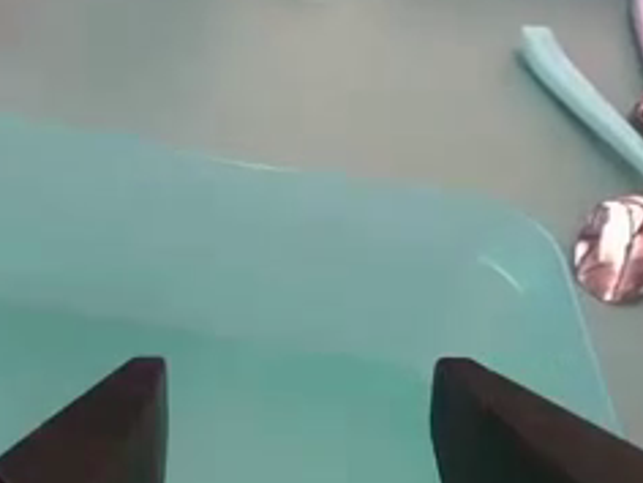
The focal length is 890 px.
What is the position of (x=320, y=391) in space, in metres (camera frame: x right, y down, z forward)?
(-0.001, 0.047, 0.281)

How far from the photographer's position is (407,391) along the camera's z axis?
292 millimetres

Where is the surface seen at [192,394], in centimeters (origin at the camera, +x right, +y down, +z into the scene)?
(-4.0, 4.6, 26.7)

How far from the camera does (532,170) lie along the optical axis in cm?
39.5

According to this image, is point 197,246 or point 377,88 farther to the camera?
point 377,88

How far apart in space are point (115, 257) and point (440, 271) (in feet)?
0.327

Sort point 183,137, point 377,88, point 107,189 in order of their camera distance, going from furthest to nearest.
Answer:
point 377,88
point 183,137
point 107,189

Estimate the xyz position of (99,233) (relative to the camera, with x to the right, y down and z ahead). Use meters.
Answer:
(-0.067, -0.002, 0.259)

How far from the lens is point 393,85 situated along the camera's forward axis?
0.408 metres

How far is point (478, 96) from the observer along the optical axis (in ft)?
1.384

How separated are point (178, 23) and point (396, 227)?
184 millimetres

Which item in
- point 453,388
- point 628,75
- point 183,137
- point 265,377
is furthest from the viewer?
point 628,75

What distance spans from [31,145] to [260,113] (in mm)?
148

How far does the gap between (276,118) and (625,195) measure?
0.157 meters

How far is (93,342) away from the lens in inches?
10.59

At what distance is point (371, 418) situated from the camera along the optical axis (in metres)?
0.280

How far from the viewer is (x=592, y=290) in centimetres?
34.9

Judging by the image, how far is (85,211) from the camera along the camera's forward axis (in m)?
0.252

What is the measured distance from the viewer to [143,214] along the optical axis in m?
0.255

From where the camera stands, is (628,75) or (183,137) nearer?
(183,137)

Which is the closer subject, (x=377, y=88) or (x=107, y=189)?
(x=107, y=189)

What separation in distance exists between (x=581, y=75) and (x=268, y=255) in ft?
0.779

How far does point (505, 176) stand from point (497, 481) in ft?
1.013
